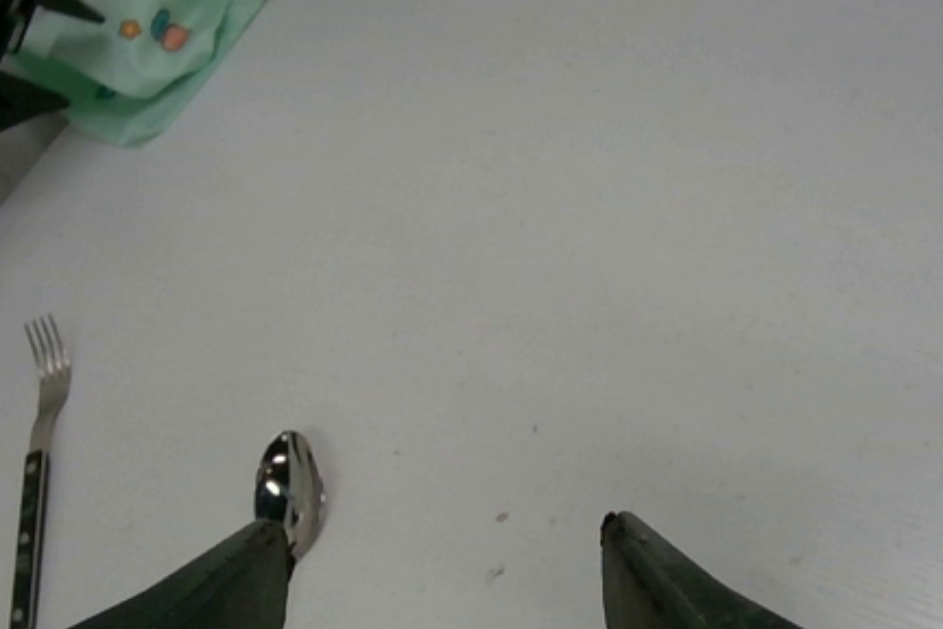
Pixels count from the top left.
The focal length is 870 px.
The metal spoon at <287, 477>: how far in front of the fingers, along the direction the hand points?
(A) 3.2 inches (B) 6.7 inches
(B) 6.7 inches
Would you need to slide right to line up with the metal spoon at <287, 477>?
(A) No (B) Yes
(A) No
